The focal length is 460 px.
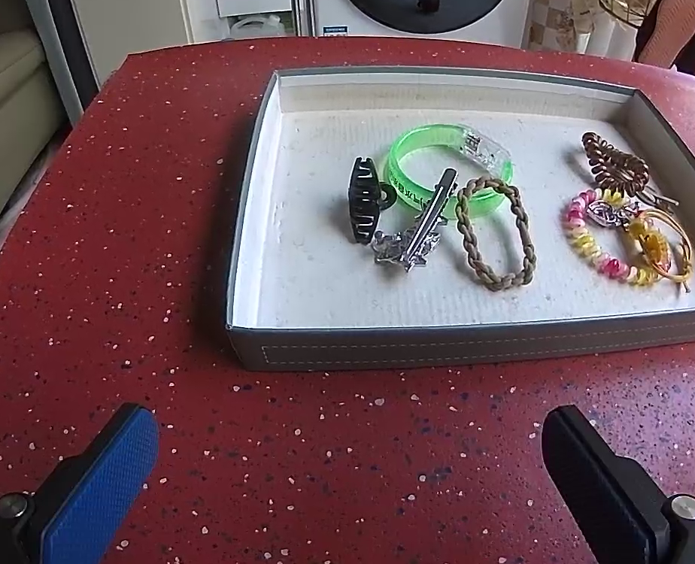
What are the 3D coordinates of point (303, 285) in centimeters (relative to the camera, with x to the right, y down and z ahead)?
(-2.1, 0.2, 22.5)

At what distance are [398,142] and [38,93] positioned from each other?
1048 mm

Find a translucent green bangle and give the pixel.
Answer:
[423,138]

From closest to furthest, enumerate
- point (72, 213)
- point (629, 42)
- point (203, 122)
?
1. point (72, 213)
2. point (203, 122)
3. point (629, 42)

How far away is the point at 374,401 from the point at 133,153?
0.818 ft

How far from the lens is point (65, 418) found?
186mm

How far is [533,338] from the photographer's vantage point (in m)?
0.180

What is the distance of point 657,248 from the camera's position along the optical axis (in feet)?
0.711

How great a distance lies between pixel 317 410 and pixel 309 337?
37mm

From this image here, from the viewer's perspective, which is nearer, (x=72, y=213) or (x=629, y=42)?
(x=72, y=213)

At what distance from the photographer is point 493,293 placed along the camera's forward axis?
0.218 meters

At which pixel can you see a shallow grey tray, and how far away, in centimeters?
[496,344], 18.1 centimeters

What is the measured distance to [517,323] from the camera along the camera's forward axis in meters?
0.171

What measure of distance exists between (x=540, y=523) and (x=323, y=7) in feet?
4.048

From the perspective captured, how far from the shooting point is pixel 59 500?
0.064 m

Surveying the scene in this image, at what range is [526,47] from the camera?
3.952ft

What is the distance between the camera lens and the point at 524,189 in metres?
0.263

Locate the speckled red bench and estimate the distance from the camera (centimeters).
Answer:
(345, 513), 16.3 centimeters

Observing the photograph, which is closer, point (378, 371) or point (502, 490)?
point (502, 490)

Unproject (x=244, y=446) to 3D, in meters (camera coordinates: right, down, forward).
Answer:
(-0.043, 0.068, 0.180)
